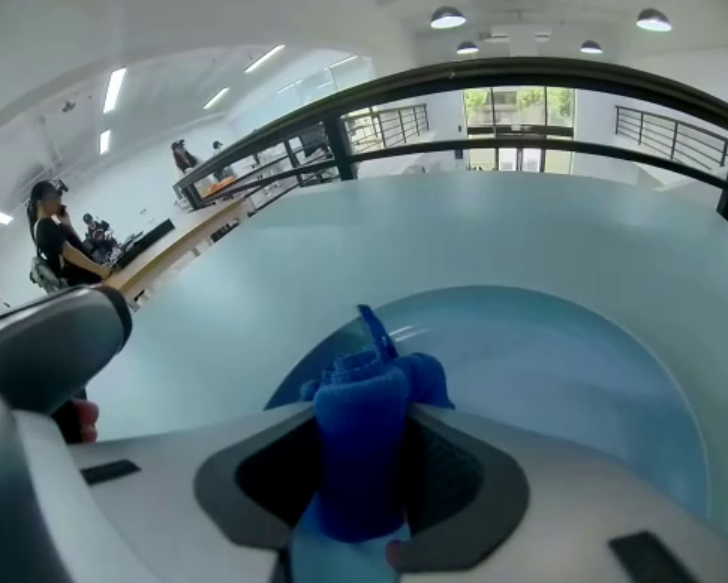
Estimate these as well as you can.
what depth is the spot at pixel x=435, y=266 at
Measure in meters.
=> 0.239m
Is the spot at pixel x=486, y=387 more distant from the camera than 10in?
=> no
